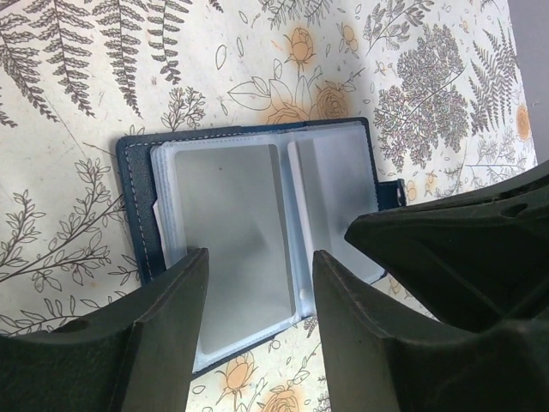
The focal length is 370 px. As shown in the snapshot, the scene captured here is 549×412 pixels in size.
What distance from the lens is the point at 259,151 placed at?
0.569 feet

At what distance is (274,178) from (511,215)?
99 mm

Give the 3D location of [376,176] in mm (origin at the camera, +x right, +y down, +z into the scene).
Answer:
(64, -19, 235)

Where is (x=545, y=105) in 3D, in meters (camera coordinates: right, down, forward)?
(0.351, -0.130, 0.482)

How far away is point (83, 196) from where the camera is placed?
0.435ft

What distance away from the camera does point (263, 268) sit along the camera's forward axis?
0.567ft

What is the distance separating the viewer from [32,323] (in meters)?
0.121

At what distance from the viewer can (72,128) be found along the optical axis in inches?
5.15

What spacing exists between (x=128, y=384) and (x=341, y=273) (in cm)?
7.0

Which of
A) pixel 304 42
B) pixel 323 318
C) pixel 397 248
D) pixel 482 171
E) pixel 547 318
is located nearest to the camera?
pixel 323 318

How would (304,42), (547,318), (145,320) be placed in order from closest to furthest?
(145,320)
(547,318)
(304,42)

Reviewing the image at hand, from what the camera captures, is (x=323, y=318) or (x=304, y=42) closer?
(x=323, y=318)

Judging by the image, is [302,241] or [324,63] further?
[324,63]

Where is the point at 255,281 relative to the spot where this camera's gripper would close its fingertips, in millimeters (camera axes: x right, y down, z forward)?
(-3, 14, 21)

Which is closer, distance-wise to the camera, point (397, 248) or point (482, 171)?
point (397, 248)

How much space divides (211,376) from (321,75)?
169 mm

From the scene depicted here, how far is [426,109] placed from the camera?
0.954ft

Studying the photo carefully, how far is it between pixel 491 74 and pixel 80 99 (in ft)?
1.278

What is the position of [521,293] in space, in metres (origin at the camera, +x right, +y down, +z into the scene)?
(0.101, 0.036, 0.151)

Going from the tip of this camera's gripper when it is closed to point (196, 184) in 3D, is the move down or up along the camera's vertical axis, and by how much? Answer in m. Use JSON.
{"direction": "up", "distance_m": 0.029}

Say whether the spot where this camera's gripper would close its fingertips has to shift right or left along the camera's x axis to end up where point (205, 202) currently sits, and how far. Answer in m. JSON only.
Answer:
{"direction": "left", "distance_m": 0.024}

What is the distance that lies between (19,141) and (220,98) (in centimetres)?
8.4

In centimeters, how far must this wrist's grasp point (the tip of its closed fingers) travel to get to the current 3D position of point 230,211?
2.6

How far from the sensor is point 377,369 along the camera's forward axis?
6.6cm

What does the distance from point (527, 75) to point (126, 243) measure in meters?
0.530

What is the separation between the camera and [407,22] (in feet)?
0.901

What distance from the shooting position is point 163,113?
0.501 feet
